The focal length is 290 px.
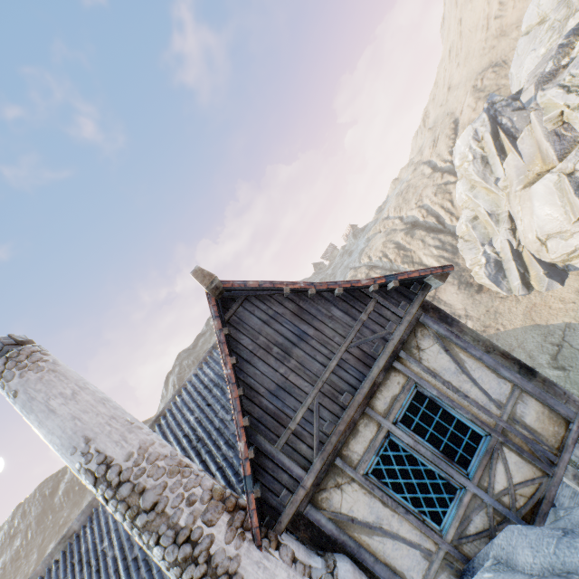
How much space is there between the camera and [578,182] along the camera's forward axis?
19.1 meters

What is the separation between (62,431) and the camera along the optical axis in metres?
3.88

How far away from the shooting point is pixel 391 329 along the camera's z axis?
4.66m

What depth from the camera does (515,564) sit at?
337cm

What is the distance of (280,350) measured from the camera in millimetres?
4586

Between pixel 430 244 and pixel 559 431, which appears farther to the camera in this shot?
pixel 430 244

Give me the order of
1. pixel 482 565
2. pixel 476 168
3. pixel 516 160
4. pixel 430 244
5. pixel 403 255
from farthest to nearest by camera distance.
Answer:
pixel 403 255, pixel 430 244, pixel 476 168, pixel 516 160, pixel 482 565

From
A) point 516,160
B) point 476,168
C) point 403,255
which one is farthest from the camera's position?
point 403,255

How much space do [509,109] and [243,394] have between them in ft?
102

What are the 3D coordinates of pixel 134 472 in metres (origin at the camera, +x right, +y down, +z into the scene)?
(-2.01, 2.38, 3.76)

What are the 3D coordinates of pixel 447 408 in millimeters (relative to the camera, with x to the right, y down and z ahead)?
(2479, 1868, 4547)

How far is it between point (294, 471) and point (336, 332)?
6.84ft

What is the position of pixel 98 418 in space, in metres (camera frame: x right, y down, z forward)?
(-2.67, 1.80, 4.04)

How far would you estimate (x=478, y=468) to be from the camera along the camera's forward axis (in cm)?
430

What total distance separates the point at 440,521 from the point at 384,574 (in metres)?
1.03

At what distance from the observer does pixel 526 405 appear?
4578 mm

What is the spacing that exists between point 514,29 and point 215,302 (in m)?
53.6

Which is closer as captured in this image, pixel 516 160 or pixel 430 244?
pixel 516 160

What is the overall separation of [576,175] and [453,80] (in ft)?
148

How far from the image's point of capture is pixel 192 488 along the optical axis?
385cm

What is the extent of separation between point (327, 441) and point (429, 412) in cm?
169

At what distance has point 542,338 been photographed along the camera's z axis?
19.4 m

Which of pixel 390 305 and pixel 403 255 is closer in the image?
pixel 390 305
